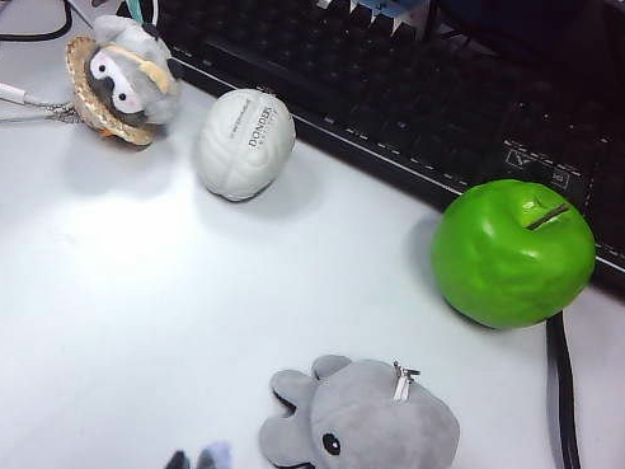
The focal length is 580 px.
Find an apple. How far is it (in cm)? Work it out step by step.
Position in the image: (512, 253)
Endpoints: (478, 322), (546, 187)
Size in the image = √((546 − 478)² + (322 − 187)²) = 151 px
True size ≈ 8.3 cm
Depth = focal length × true size ÷ size in the image = 580 × 8.3 ÷ 151 = 31.9 cm
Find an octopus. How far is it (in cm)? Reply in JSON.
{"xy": [371, 450], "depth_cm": 22.5}
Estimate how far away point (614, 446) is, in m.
0.304
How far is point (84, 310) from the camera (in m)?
0.295
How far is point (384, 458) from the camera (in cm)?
22.3
